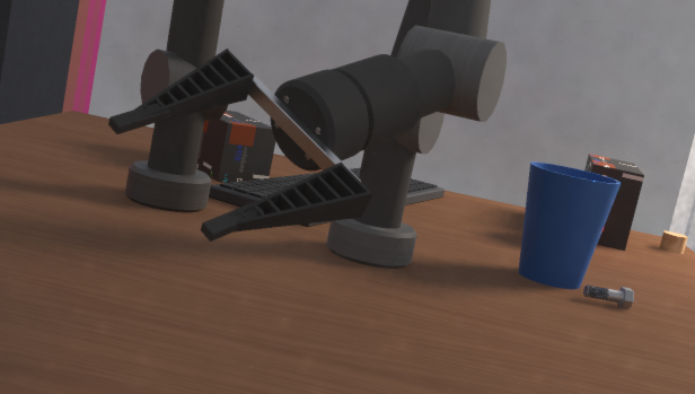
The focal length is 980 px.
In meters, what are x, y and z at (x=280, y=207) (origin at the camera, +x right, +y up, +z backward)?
(-0.042, -0.006, -0.607)

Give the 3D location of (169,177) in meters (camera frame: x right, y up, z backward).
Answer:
(-0.175, 0.019, -0.957)

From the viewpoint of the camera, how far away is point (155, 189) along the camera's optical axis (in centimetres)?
95.6

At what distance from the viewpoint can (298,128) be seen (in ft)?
2.155

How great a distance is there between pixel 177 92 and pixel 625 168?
812 millimetres

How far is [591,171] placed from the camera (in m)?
1.280

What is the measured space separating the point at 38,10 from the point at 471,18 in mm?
1982

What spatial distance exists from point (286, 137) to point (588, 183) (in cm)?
39.3

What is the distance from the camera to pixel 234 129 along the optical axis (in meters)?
1.170

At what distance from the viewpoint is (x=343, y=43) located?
1585mm

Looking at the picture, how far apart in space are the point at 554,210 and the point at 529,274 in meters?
0.073

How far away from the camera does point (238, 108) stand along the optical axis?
1.616m

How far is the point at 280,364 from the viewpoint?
1.996ft

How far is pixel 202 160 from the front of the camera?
1221 millimetres

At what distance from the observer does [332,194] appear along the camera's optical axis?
0.617m

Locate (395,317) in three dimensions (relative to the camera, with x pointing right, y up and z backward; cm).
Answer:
(3.7, -9.4, -76.2)

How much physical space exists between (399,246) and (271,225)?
0.333 meters
